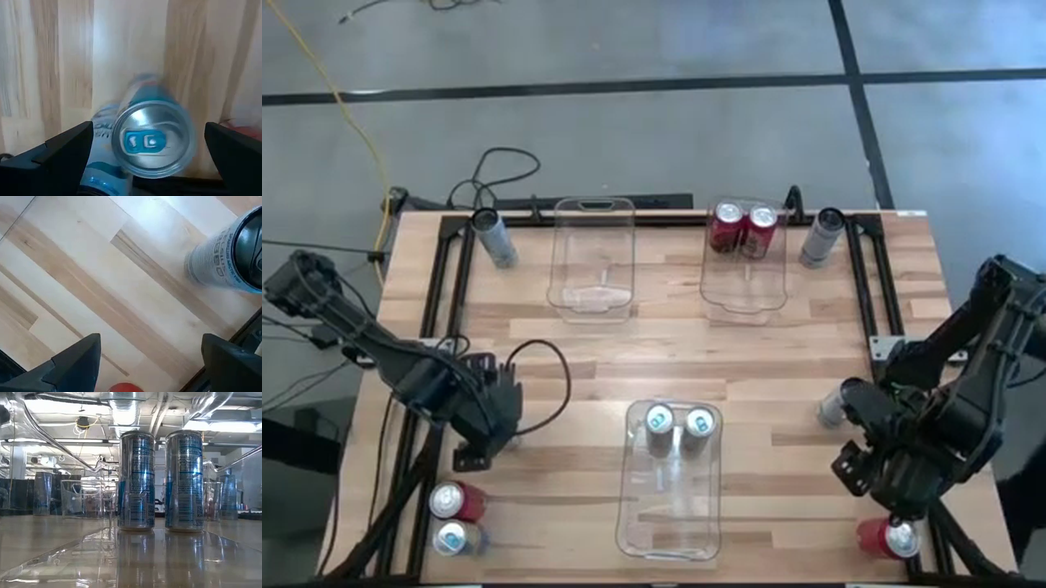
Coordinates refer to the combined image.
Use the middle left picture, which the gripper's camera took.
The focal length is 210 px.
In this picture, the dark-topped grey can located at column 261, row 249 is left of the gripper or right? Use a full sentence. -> To line up with the dark-topped grey can located at column 261, row 249, the gripper must shift right.
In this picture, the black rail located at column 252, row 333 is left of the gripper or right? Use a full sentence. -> To line up with the black rail located at column 252, row 333, the gripper must shift right.
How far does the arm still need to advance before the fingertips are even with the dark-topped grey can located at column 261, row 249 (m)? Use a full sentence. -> Looking down the gripper's axis, the fingertips are behind the dark-topped grey can located at column 261, row 249 by 0.037 meters.
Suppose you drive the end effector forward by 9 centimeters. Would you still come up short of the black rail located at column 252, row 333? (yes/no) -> Yes.
